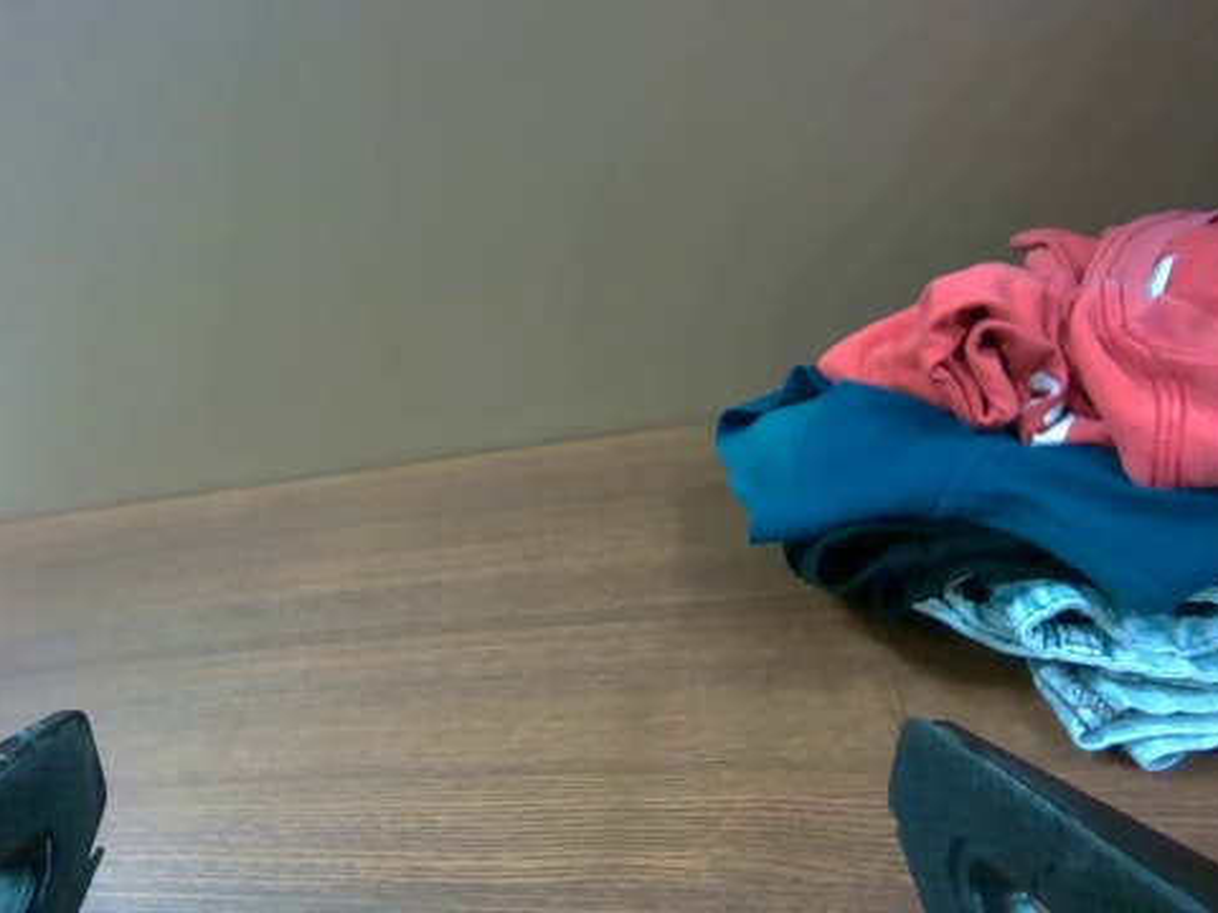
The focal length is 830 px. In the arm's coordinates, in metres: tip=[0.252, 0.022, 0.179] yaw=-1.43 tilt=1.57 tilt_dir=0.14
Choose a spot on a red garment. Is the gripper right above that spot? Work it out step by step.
Red garment: pixel (1140, 346)
Going straight down, the gripper lands: below the image
Gap right in the image ≈ 0.223 m
Gap up in the image ≈ 0.225 m
Image right, in the arm's axes = (cos(yaw), sin(yaw)) = (cos(-1.43), sin(-1.43)) = (0.140, -0.990)
Image up, in the arm's axes = (-sin(yaw), cos(yaw)) = (0.990, 0.140)
Move = gap right × image right + gap up × image up = 0.223 × (0.140, -0.990) + 0.225 × (0.990, 0.140) = (0.254, -0.189) m
Target = tip + move = (0.252, 0.022) + (0.254, -0.189) = (0.506, -0.167) m
Distance to move = √(0.254² + (-0.189)²) = 0.317 m
Lined up (within 0.02 m)? 0.317 ≥ 0.02, so no
